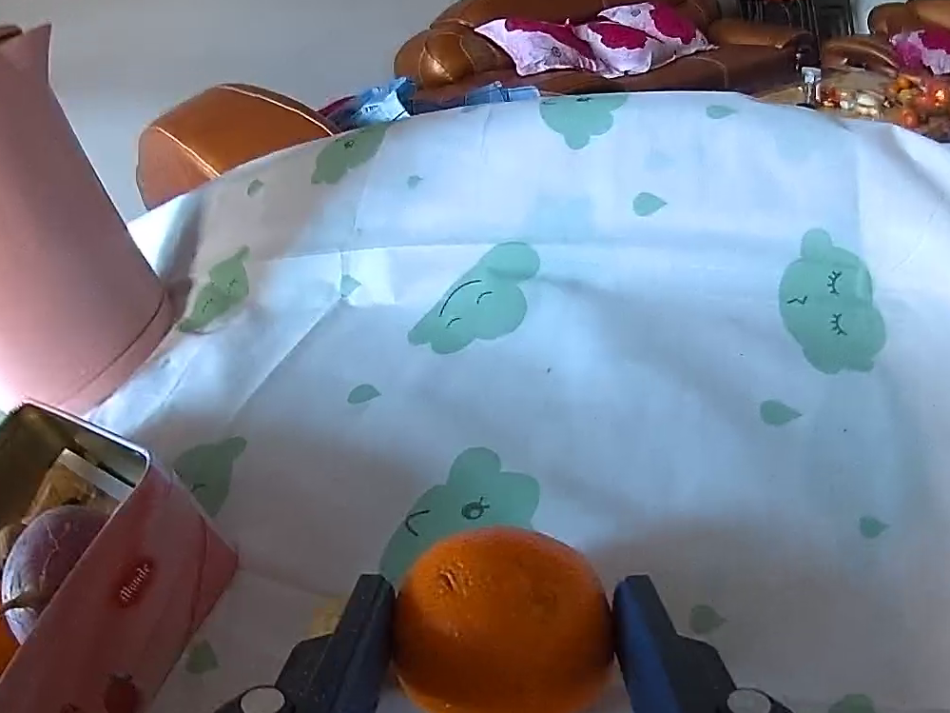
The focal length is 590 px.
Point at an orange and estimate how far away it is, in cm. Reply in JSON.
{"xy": [500, 630], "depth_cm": 10.3}
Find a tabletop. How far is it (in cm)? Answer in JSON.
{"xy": [683, 374], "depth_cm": 19.1}
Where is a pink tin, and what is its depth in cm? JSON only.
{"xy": [113, 604], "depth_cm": 13.1}
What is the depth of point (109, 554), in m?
0.13
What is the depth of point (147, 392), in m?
0.26
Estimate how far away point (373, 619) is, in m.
0.10
